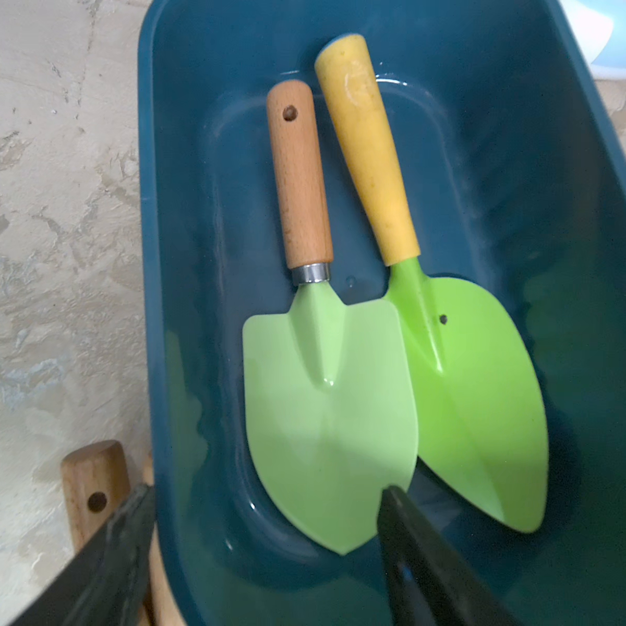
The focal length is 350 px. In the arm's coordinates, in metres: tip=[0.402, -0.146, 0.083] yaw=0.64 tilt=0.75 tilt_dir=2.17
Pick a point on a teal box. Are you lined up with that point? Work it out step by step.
Teal box: pixel (601, 243)
Going straight down, the gripper lands at: (271, 471)
Offset right in the image ~ 0.118 m
Offset up in the image ~ 0.076 m
Image right, in the arm's axes = (cos(yaw), sin(yaw)) = (cos(0.64), sin(0.64)) = (0.802, 0.597)
Image up, in the arm's axes = (-sin(yaw), cos(yaw)) = (-0.597, 0.802)
Move = offset right * image right + offset up * image up = 0.118 * (0.802, 0.597) + 0.076 * (-0.597, 0.802) = (0.049, 0.131) m
Goal = tip + move = (0.402, -0.146) + (0.049, 0.131) = (0.451, -0.015) m
Distance to move = sqrt(0.049**2 + 0.131**2) = 0.140 m
Lined up (within 0.02 m)? 0.140 >= 0.02, so no
